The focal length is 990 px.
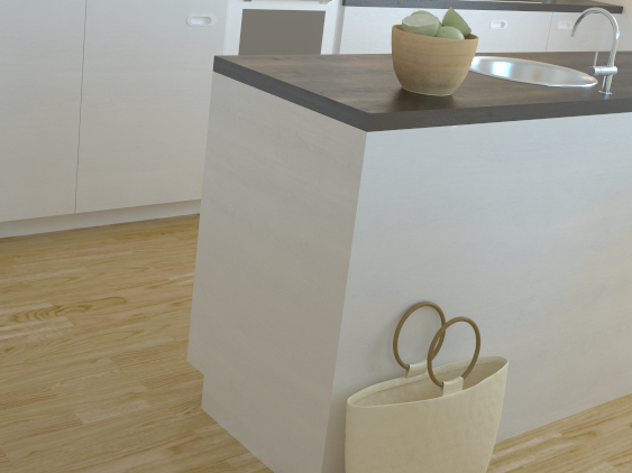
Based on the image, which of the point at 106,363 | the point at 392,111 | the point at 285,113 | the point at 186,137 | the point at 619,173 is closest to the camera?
the point at 392,111

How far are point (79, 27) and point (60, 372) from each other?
133 centimetres

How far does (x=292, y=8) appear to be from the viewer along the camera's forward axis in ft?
13.4

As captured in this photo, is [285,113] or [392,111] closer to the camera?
[392,111]

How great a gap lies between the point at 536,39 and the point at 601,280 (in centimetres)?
255

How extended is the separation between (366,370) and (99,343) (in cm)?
104

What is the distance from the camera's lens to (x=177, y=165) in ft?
13.0

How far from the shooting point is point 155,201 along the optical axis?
13.0ft

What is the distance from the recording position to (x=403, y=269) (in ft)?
7.43

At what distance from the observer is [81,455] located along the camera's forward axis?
2.45 metres

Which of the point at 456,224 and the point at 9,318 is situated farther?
the point at 9,318

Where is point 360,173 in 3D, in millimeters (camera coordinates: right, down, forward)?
(94, -134, 2084)

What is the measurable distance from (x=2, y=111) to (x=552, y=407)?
6.79 ft

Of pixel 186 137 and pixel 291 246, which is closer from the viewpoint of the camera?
pixel 291 246

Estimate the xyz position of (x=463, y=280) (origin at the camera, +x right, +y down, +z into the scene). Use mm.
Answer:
(355, 106, 2413)

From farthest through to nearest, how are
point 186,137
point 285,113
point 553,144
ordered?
point 186,137
point 553,144
point 285,113

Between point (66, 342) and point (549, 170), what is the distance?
1.50 metres

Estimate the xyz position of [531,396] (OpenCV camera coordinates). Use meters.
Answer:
(0.59, 0.44, 2.77)

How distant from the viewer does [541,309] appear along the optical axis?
8.73 feet

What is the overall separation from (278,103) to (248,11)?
1.78 metres

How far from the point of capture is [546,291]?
2648mm

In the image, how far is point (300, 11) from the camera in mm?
4104

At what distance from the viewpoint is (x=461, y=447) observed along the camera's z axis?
2380mm
